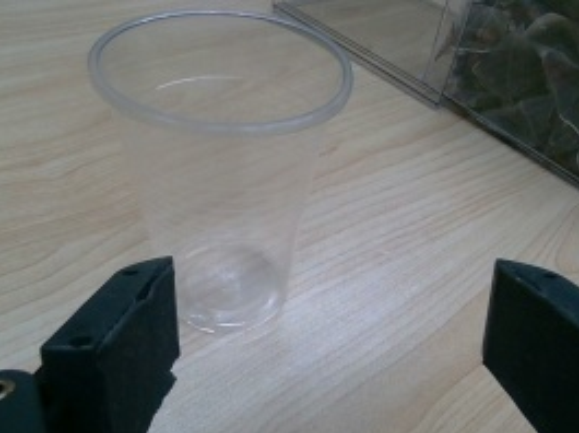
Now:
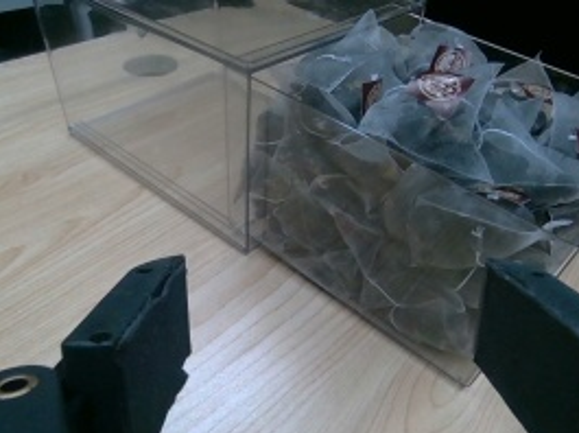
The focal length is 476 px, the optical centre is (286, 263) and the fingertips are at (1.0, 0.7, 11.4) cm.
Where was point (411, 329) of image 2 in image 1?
out of view
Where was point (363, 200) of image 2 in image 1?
out of view
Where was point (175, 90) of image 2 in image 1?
out of view
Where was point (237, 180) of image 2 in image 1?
[444, 38]
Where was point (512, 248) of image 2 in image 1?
out of view
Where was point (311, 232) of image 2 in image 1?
[512, 81]
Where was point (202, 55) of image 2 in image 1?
out of view
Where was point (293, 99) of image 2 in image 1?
out of view
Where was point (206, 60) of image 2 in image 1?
out of view
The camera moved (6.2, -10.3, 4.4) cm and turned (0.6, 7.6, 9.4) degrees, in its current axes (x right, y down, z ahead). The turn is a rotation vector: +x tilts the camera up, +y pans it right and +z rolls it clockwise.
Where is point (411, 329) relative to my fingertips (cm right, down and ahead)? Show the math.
Same point in image 1: out of view, so can't triangulate
Depth by eye: about 22.7 cm
Right of the camera = (x - centre x) * depth / focal length = (411 - 286) * 22.7 / 476 = 6.0 cm
Down from the camera = (y - centre y) * depth / focal length = (329 - 263) * 22.7 / 476 = 3.1 cm
From the fingertips = (right, down, depth) - fingertips = (6.0, 3.1, 22.7) - (1.0, 0.7, 11.4) = (5.0, 2.4, 11.3) cm
Between the fingers? no
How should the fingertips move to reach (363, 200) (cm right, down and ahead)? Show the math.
Same point in image 1: out of view, so can't triangulate
Depth by eye: about 20.9 cm
Right of the camera = (x - centre x) * depth / focal length = (363 - 286) * 20.9 / 476 = 3.4 cm
Down from the camera = (y - centre y) * depth / focal length = (200 - 263) * 20.9 / 476 = -2.8 cm
From the fingertips = (right, down, depth) - fingertips = (3.4, -2.8, 20.9) - (1.0, 0.7, 11.4) = (2.4, -3.5, 9.5) cm
Between the fingers? no
